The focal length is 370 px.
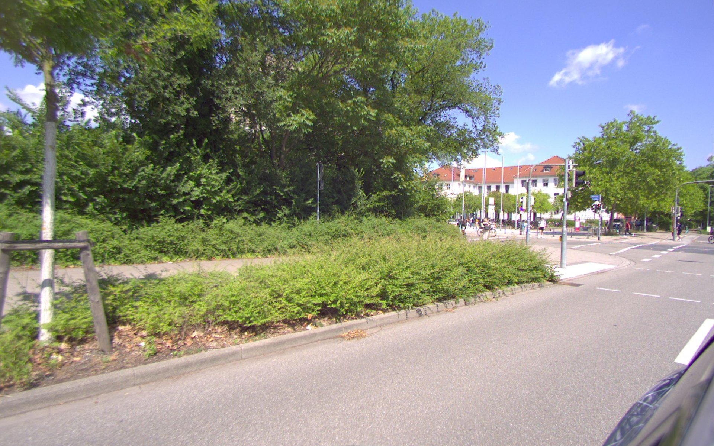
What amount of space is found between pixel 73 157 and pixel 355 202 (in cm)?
923

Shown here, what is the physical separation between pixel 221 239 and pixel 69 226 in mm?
3429

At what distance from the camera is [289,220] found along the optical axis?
13112 mm

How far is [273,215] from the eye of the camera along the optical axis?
13.3 meters

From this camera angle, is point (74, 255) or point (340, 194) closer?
point (74, 255)

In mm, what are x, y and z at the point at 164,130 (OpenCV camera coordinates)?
(-6152, -2794, 12128)

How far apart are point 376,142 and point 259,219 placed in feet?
20.9

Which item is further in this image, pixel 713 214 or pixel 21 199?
pixel 713 214

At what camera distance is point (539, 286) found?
340 inches

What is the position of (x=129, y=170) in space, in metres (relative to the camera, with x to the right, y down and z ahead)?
(-5.87, -1.22, 9.75)

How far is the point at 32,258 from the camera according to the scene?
25.6 ft

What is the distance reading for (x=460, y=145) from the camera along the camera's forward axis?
25.8 metres

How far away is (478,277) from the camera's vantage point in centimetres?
706

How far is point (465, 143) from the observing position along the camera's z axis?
26393mm

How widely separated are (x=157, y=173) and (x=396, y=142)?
9807 millimetres

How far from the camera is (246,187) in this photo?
13310mm

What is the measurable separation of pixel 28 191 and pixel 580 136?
4529cm

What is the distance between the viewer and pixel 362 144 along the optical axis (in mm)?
16973

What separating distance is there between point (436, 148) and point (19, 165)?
1981 cm

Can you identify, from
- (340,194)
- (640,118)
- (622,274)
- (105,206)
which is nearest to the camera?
(105,206)

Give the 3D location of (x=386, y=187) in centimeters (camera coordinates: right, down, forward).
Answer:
(155, -135, 1676)

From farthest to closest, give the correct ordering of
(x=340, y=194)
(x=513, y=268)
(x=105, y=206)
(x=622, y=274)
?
1. (x=340, y=194)
2. (x=622, y=274)
3. (x=105, y=206)
4. (x=513, y=268)

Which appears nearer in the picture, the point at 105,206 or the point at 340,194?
the point at 105,206
